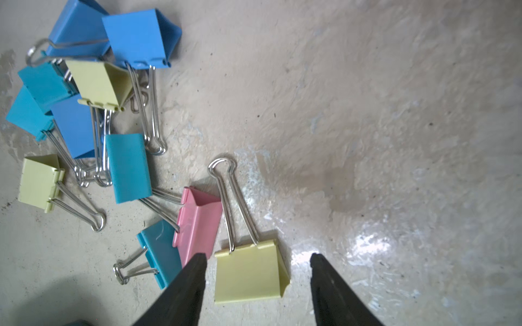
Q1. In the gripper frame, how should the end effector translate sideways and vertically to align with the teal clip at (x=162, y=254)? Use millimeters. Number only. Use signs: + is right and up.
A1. (-79, -43)

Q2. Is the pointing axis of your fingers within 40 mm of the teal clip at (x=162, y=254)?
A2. No

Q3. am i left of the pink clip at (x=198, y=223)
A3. No

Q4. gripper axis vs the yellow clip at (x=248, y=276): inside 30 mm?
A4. No

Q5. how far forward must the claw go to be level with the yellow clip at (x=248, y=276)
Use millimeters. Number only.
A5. 21

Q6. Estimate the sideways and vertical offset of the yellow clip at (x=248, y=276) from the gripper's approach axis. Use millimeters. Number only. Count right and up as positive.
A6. (-8, -40)

